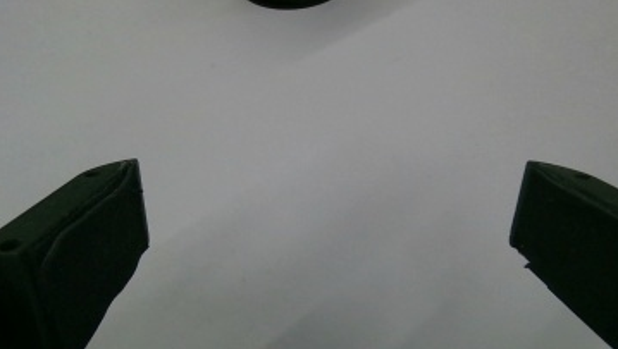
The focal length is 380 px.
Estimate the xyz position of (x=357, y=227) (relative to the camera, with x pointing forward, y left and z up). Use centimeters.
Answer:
(15.2, -1.9, -2.2)

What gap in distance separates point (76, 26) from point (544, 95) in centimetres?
30.0

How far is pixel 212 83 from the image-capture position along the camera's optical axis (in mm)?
211

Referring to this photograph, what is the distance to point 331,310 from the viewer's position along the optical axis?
132 mm

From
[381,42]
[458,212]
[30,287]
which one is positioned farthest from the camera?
[381,42]

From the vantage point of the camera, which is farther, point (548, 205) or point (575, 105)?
point (575, 105)

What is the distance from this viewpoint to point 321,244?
147 millimetres

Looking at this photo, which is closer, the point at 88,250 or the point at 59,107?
the point at 88,250

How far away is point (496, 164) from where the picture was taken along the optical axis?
6.71 inches

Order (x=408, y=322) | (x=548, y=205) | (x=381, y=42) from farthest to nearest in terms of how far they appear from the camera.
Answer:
1. (x=381, y=42)
2. (x=408, y=322)
3. (x=548, y=205)

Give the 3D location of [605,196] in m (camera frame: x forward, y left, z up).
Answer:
(0.073, -0.057, -0.004)

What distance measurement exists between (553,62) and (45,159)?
0.278 m

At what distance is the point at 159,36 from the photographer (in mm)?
243

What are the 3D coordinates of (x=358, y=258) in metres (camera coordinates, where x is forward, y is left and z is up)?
(0.143, -0.019, -0.032)

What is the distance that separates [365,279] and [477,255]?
4.4cm

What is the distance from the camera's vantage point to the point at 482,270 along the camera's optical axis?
139 mm

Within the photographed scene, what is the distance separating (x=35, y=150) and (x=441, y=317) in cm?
19.9

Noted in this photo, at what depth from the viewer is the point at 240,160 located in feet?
0.574

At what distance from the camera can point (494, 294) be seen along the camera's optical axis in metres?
0.134

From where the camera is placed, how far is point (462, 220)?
0.500 feet

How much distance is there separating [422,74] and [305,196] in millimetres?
105

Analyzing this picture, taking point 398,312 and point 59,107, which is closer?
point 398,312

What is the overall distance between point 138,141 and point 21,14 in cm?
18.4
